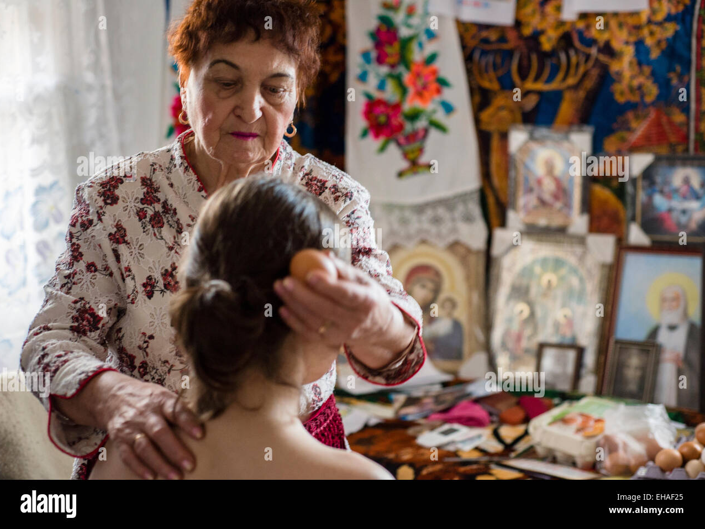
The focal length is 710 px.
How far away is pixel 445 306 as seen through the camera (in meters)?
3.03

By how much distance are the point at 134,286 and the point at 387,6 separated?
6.79ft

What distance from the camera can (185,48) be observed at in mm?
1360

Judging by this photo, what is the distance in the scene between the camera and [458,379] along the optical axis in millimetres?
2973

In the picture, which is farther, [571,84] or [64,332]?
[571,84]

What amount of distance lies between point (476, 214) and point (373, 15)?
37.2 inches

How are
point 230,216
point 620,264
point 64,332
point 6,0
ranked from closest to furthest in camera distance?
point 230,216 < point 64,332 < point 6,0 < point 620,264

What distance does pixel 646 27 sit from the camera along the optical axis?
2663mm

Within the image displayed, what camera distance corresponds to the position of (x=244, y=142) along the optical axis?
1340 mm

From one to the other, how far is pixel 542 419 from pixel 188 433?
5.30 ft

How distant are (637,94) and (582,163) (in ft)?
1.06

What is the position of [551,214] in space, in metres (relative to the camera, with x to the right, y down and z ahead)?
(0.80, -0.20, 2.87)

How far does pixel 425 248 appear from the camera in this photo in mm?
3047

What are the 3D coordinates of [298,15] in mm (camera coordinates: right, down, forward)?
(-104, -476, 1362)

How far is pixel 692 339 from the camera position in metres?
2.54

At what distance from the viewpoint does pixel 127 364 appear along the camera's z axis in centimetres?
136

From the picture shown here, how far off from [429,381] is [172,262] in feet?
5.83

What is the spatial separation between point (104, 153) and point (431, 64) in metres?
1.35

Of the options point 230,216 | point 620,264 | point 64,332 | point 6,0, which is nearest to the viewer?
point 230,216

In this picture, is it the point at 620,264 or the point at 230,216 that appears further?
the point at 620,264

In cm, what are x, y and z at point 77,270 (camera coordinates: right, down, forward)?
(-50, 1, 129)

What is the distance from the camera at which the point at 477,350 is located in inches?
118
